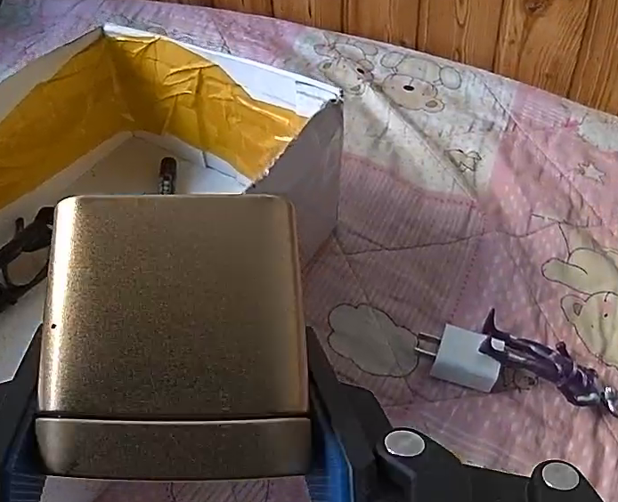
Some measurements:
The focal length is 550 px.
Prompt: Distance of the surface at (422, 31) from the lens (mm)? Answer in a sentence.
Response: From the viewpoint of this photo, the surface at (422, 31) is 562 mm away.

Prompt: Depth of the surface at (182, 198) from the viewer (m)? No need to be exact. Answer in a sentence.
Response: The camera is separated from the surface at (182, 198) by 0.10 m.

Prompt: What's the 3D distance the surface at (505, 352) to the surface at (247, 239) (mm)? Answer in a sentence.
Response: The surface at (247, 239) lies at a distance from the surface at (505, 352) of about 269 mm.

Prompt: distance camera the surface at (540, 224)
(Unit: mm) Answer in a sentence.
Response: Looking through the camera, the surface at (540, 224) is about 414 mm away.

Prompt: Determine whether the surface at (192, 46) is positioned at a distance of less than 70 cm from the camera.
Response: Yep

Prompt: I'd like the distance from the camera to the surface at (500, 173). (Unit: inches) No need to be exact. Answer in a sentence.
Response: From where the picture was taken, the surface at (500, 173) is about 18 in away.

